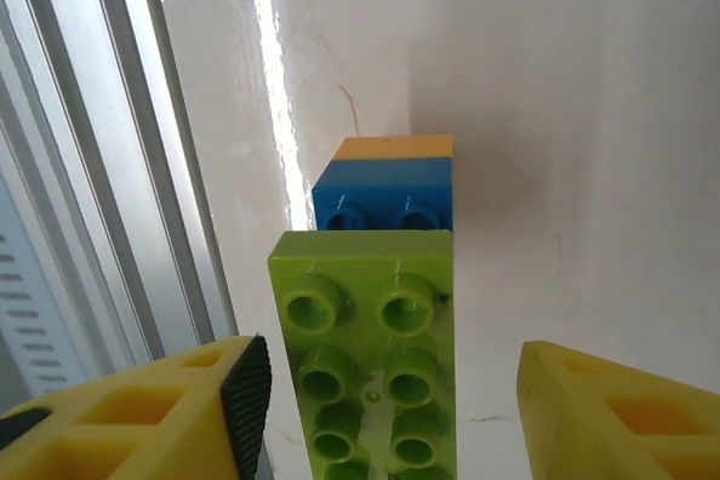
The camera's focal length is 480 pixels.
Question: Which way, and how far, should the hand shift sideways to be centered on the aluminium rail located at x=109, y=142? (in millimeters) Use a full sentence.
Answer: The side-to-side move that centers the gripper on the aluminium rail located at x=109, y=142 is 118 mm to the left.

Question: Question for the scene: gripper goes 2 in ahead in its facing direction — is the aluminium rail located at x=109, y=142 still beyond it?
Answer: yep

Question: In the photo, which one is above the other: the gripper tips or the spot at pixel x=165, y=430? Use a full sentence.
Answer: The gripper tips appear above the spot at pixel x=165, y=430 in the photo.

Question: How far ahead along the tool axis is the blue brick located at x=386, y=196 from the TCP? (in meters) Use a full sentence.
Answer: Looking down the gripper's axis, the fingertips are behind the blue brick located at x=386, y=196 by 0.022 m.

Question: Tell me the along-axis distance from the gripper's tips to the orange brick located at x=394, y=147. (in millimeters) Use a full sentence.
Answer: The forward distance from the fingertips along the tool axis to the orange brick located at x=394, y=147 is 51 mm.

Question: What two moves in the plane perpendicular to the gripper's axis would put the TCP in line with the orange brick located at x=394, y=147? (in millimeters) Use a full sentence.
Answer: Aligning the claw with the orange brick located at x=394, y=147 in the end effector's frame takes 1 mm to the right and 25 mm up.

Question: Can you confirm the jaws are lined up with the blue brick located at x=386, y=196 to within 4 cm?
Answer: yep

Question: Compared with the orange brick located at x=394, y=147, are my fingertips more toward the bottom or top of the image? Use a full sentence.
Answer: The fingertips are nearer the bottom of the image than the orange brick located at x=394, y=147.

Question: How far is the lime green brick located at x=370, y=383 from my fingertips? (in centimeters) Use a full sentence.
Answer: The separation between the fingertips and the lime green brick located at x=370, y=383 measures 0.7 cm.

